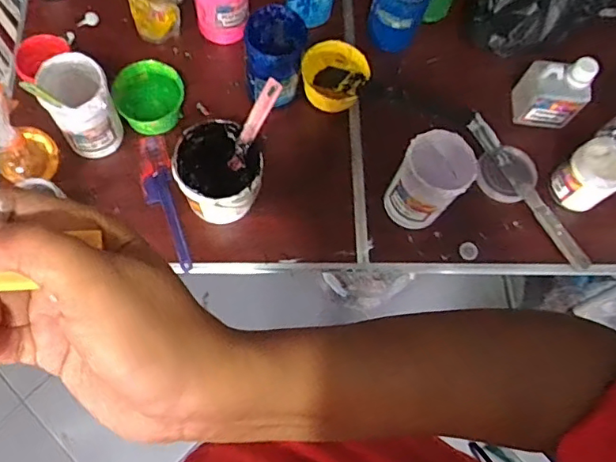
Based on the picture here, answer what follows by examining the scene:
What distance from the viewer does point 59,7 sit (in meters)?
0.953

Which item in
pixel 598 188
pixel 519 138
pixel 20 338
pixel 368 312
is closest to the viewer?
pixel 20 338

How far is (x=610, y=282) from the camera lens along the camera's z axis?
1.128 meters

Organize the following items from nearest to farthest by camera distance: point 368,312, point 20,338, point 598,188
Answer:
point 20,338 → point 598,188 → point 368,312

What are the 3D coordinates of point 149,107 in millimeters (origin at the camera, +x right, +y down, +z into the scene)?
(-273, -212, 916)

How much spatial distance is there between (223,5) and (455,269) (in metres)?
0.570

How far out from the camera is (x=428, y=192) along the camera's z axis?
2.480ft

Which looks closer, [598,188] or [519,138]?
[598,188]

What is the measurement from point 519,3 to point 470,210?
1.058 feet

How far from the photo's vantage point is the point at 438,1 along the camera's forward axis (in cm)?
103.5

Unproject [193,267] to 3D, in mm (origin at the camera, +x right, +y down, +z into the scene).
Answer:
(-181, 58, 848)

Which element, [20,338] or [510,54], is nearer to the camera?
[20,338]

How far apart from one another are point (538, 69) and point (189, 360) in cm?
89.7

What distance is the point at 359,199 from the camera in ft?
2.960

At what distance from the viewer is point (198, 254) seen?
2.876 feet

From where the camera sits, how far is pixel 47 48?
0.846 metres

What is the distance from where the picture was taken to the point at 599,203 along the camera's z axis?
879 mm

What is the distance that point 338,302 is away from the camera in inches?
56.85

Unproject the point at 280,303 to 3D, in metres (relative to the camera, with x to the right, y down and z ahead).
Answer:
(-0.078, 0.201, 1.507)

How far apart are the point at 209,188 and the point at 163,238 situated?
11.0cm

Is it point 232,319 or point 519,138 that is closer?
point 519,138

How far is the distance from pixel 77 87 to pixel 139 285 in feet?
2.478

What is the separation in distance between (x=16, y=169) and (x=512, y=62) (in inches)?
33.05
